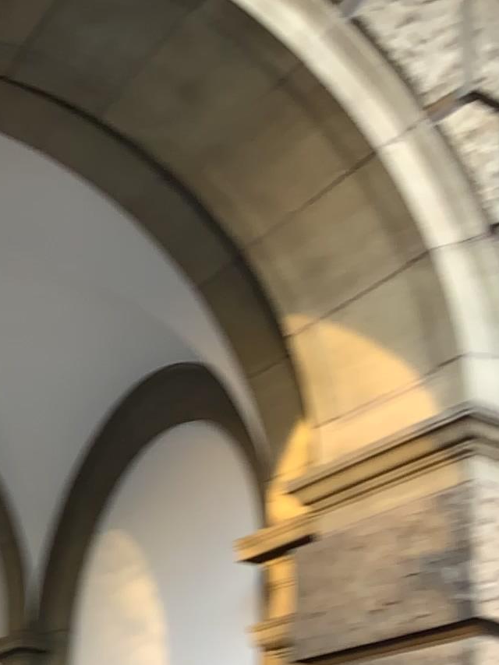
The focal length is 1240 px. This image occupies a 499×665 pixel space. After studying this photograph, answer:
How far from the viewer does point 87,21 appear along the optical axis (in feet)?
14.7

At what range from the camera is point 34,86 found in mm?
4770

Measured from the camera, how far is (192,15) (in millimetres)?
4449

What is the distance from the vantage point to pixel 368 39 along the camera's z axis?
4598mm

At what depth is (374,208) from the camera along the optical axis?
466 centimetres

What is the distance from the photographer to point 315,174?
187 inches

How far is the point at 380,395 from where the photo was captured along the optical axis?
15.4 feet

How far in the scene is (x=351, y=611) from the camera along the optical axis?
14.4 feet

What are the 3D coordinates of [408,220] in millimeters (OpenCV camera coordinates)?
(568, -398, 4537)

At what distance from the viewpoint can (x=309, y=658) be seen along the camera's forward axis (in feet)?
14.8
